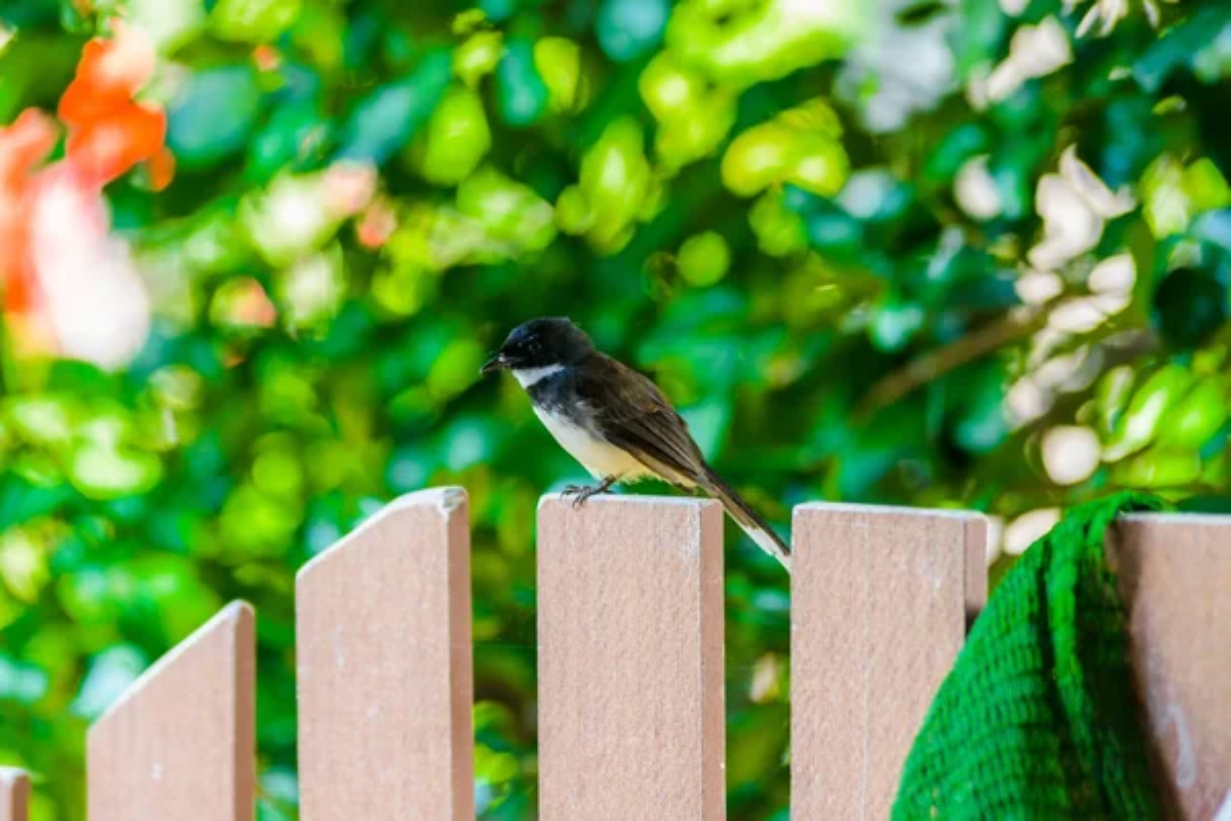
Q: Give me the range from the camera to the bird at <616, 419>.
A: I'd say 45.5 in.
